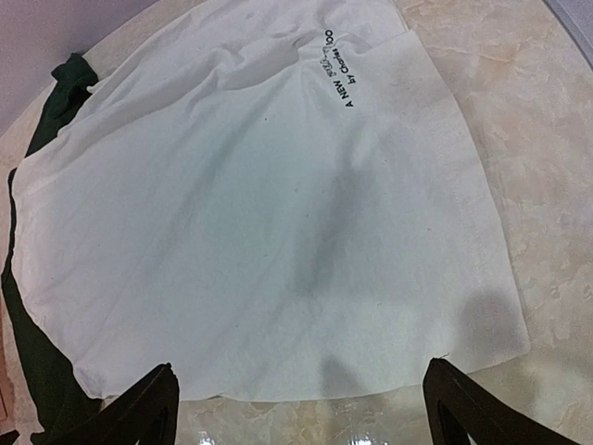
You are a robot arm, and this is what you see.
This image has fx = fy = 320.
Image up/down needed from the gripper's centerline for the green cloth near column 65, row 407 ... Down.
the green cloth near column 65, row 407 offset left or right of the jaws ... 10 inches left.
the wrinkled white cloth near column 260, row 213 left-right relation to gripper ... Left.
end effector advance needed to reach the wrinkled white cloth near column 260, row 213 ... 6 inches.
axial distance tip to the green cloth near column 65, row 407 ... 3 inches.
